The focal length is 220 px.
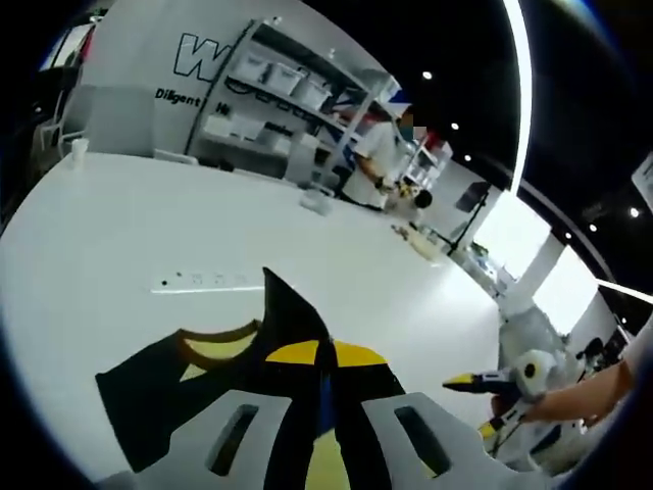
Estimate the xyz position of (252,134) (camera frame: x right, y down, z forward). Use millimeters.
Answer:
(-793, -1114, 1887)

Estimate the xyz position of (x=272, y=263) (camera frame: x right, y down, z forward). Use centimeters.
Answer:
(-12.6, 4.2, 45.7)

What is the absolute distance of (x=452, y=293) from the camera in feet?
3.019

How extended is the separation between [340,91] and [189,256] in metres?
2.920

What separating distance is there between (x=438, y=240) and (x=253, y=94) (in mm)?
2424

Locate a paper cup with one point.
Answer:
(80, 149)

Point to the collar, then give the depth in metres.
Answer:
(217,337), 0.248 metres

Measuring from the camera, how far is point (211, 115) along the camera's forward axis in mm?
1362

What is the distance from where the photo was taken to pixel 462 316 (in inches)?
29.13

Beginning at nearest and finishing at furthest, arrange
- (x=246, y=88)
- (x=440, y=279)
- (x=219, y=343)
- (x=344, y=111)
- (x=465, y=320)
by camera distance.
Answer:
(x=219, y=343), (x=465, y=320), (x=440, y=279), (x=246, y=88), (x=344, y=111)

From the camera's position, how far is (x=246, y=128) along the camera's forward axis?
5.896 ft

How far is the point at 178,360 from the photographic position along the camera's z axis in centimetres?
18.3

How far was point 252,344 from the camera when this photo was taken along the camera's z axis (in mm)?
264

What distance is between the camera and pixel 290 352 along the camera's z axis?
9.4 cm

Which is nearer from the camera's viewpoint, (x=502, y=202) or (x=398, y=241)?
(x=398, y=241)

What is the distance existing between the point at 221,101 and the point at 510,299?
20.931ft

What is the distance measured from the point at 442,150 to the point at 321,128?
3052 mm

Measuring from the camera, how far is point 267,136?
2.022 m
